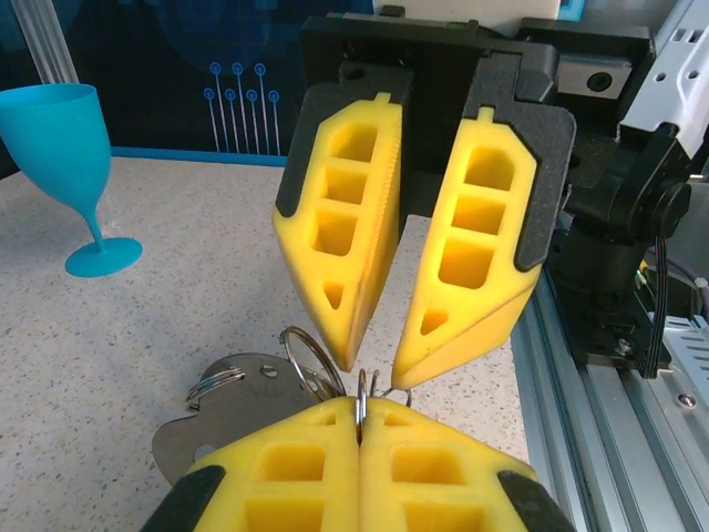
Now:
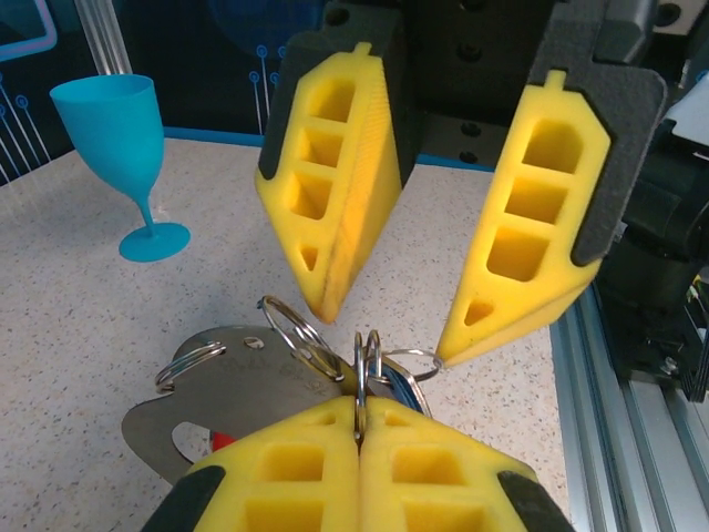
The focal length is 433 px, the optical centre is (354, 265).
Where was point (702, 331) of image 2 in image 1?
[651, 314]
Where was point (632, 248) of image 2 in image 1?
[580, 237]
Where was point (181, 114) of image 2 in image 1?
[133, 133]
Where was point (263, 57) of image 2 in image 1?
[216, 73]
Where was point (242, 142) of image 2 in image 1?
[196, 158]
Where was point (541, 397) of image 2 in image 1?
[501, 386]
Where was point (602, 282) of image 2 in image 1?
[555, 273]
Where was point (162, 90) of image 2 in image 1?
[114, 110]
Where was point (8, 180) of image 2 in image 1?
out of view
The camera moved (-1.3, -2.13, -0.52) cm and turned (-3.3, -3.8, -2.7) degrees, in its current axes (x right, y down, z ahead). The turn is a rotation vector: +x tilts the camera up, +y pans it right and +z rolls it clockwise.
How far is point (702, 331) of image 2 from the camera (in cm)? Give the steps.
Same point in image 1: (651, 314)
Lens distortion: small
Corrected for the turn = (651, 314) rotated by (3.3, 3.8, 2.7) degrees = (691, 306)
Parallax in y = 306 − 331 = -25 px
Pixels from centre = 306 − 265 = 41 px
Depth = (focal length × move down − pixels from centre × move ahead) ÷ parallax = (433 × (-2.13) − 41 × (-0.52)) ÷ (-25) = (-922.29 − (-21.32)) ÷ (-25) = -900.97 ÷ (-25) = 36.0 cm
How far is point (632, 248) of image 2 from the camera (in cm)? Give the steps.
Same point in image 1: (580, 237)
Lens distortion: small
Corrected for the turn = (580, 237) rotated by (3.3, 3.8, 2.7) degrees = (621, 222)
Parallax in y = 222 − 248 = -26 px
Pixels from centre = 222 − 265 = -43 px
Depth = (focal length × move down − pixels from centre × move ahead) ÷ parallax = (433 × (-2.13) − (-43) × (-0.52)) ÷ (-26) = (-922.29 − 22.36) ÷ (-26) = -944.65 ÷ (-26) = 36.3 cm
